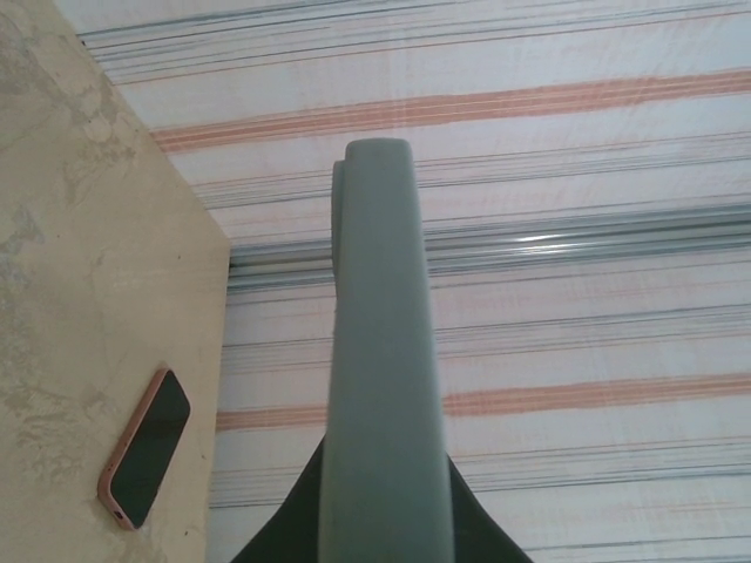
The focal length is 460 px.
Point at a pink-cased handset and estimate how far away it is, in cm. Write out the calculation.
Pixel: (146, 448)
Edge pixels: (114, 517), (175, 377)
Apparent size = sqrt((175 - 114)^2 + (517 - 377)^2) = 153 px
Actual size ≈ 14.8 cm
Distance from the camera = focal length * actual size / apparent size = 460 * 14.8 / 153 = 44.5 cm
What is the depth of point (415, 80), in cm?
47.9
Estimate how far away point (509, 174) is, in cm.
62.7
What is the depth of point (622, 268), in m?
0.756
